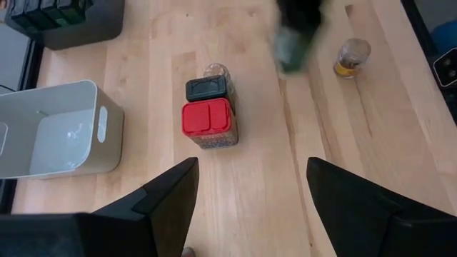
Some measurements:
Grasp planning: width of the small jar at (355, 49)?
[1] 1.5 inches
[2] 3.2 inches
[1] 1.5 inches
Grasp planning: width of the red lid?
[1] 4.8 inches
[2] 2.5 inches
[2] 2.5 inches
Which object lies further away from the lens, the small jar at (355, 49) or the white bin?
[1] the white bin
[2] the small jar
[1] the white bin
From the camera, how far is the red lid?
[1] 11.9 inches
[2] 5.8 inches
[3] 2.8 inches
[1] 11.9 inches
